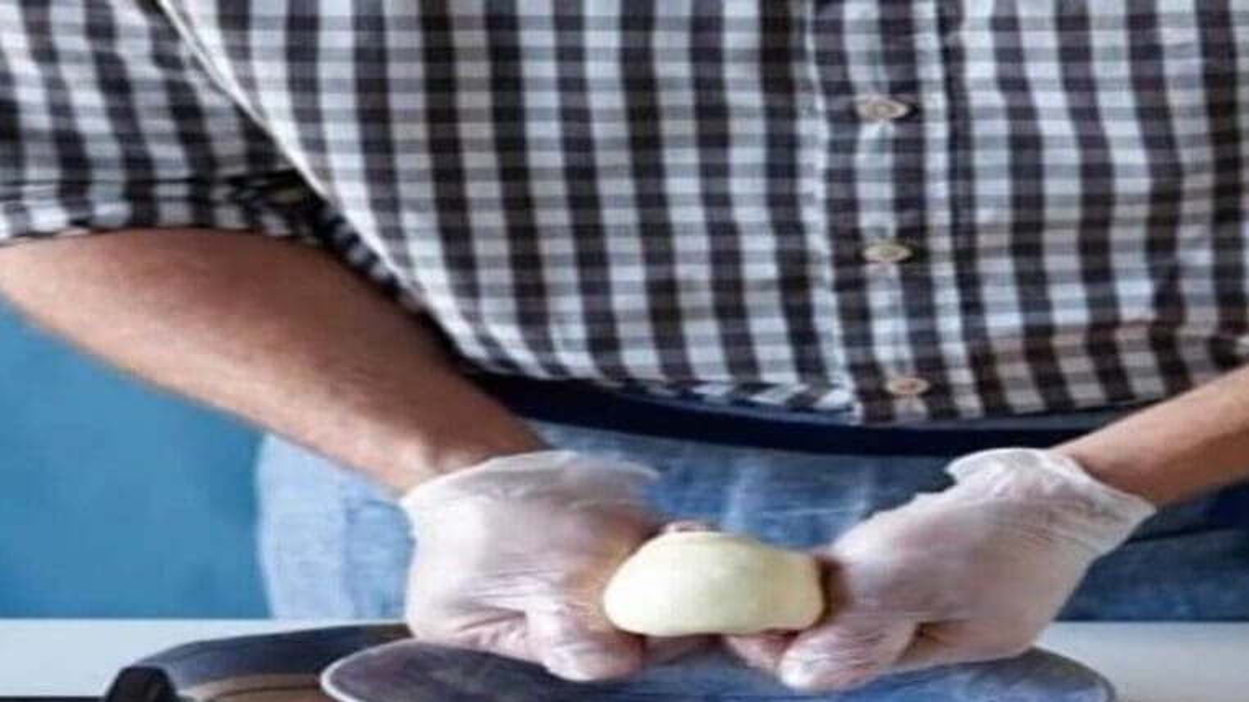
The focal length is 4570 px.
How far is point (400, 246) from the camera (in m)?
1.834
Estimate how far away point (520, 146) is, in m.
1.823
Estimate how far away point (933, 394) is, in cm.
184.7
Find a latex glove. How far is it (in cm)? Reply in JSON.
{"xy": [958, 571], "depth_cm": 159.8}
